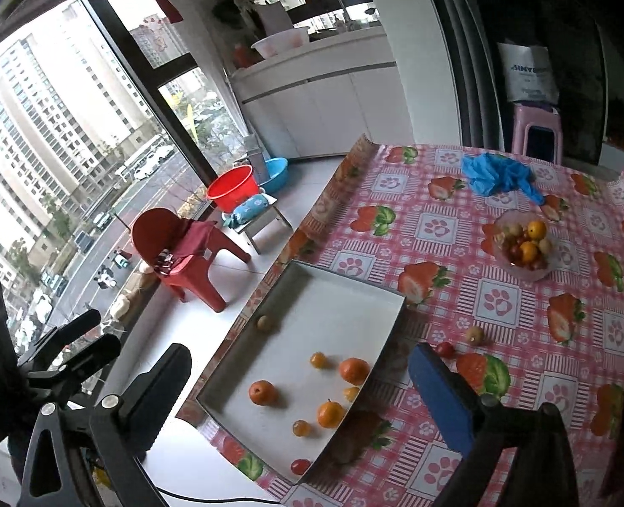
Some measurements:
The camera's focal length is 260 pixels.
Q1. Tell me the distance from the viewpoint to the point at (180, 293). [feet] Leave out the unit.
A1. 4.7

Q2. Tell me the distance from the viewpoint to the point at (447, 309). [feet] Leave out the unit.
A2. 1.1

Q3. Tell me the distance from the viewpoint to the point at (286, 315). [feet] Leave out the unit.
A3. 1.4

Q4. Tell me the distance from the viewpoint to the point at (154, 222). [feet] Leave out the unit.
A4. 4.0

Q5. Tell me the distance from the viewpoint to the point at (195, 406). [feet] Leave out the unit.
A5. 1.1

Q6. Tell me the distance from the viewpoint to the point at (279, 51). [feet] Leave out the unit.
A6. 3.9

Q7. How far off is the point at (127, 165) from whoever took this picture? [feet] Leave out the unit.
A7. 4.4

